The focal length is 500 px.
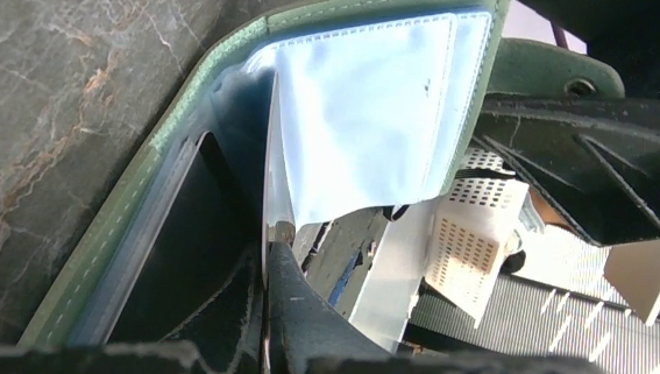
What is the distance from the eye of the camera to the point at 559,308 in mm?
4213

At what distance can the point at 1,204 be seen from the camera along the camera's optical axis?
0.236 feet

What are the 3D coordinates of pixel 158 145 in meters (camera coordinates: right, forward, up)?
(-0.036, 0.102, 0.009)

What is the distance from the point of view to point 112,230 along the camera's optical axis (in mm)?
94

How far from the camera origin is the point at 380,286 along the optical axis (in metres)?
0.442

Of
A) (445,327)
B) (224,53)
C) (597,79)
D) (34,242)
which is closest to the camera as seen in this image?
(34,242)

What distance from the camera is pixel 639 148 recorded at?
0.164 metres

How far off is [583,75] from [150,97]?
0.440 ft

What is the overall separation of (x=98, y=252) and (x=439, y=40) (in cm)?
9.3

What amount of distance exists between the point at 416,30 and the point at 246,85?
0.044m

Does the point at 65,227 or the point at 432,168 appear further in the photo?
the point at 432,168

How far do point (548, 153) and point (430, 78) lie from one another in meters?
0.060

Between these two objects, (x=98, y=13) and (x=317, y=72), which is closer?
(x=98, y=13)

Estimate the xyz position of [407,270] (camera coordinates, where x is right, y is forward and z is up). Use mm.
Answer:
(92, 623, -102)

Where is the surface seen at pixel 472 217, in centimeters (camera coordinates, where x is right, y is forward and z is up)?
(19.0, 71.0, -4.1)

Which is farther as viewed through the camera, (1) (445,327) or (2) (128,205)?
(1) (445,327)

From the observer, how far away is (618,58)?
0.215 m

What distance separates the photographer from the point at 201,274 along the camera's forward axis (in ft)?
0.429

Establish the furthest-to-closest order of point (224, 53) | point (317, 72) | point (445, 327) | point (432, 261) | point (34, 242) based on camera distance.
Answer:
1. point (445, 327)
2. point (432, 261)
3. point (317, 72)
4. point (224, 53)
5. point (34, 242)

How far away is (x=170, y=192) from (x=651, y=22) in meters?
0.198

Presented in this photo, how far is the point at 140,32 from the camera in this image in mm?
93

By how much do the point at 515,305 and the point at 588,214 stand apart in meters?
4.383

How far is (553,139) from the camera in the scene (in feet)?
0.552
